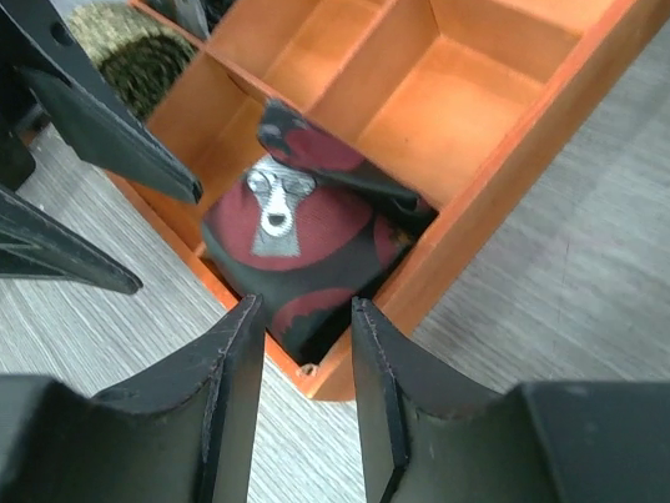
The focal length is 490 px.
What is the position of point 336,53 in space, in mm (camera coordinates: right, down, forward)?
(1, -115, 282)

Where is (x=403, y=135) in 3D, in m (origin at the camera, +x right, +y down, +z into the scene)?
(0.035, -0.059, 0.250)

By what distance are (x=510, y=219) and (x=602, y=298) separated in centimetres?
4.9

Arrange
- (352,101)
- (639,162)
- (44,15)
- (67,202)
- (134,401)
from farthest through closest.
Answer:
(67,202)
(352,101)
(639,162)
(44,15)
(134,401)

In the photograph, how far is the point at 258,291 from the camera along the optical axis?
0.178m

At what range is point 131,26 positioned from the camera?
254 mm

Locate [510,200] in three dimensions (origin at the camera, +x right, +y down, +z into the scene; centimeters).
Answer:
(7.5, -2.2, 21.1)

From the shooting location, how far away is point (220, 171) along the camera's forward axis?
0.294 meters

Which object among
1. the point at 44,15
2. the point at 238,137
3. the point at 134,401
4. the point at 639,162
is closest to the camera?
the point at 134,401

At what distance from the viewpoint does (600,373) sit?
0.192m

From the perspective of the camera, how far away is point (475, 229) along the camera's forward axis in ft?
0.663

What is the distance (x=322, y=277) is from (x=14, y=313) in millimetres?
287

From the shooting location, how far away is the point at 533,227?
21.6 centimetres

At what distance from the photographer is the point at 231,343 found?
10.3 cm

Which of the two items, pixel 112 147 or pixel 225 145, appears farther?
pixel 225 145

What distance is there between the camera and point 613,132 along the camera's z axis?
21.3 cm

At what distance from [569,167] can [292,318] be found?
0.139 m

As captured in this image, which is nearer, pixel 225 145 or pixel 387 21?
pixel 387 21

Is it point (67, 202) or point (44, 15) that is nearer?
point (44, 15)

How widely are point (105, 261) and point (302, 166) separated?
0.085m

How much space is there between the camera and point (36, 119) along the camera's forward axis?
0.218 m

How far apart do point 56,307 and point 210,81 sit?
7.37 inches

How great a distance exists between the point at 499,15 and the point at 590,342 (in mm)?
139
